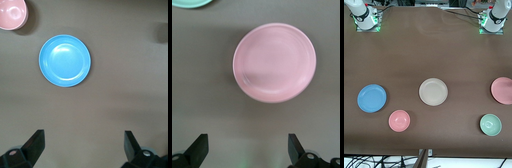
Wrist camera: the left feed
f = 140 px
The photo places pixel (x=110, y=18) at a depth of 51 cm.
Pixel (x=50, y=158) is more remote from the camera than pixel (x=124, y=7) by 14 cm.
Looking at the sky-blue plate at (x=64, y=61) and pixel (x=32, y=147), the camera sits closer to pixel (x=32, y=147).
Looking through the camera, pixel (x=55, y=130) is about 61 cm away.
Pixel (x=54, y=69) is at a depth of 56 cm.
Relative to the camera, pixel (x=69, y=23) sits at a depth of 53 cm.
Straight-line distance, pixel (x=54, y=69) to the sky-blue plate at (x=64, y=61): 5 cm.
